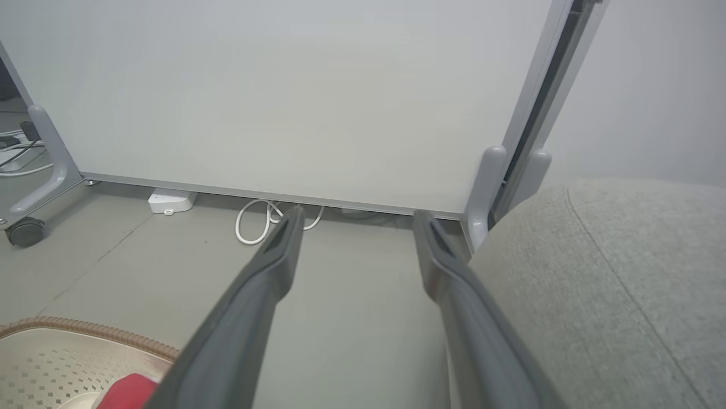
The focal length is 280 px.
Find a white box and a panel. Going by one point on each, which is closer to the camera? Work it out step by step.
White box: pixel (171, 200), depth ≈ 66.6 cm
Panel: pixel (283, 96), depth ≈ 49.2 cm
Depths: 49.2 < 66.6
Closer: panel
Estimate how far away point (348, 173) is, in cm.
57.1
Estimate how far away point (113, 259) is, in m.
0.551
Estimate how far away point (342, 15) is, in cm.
40.9
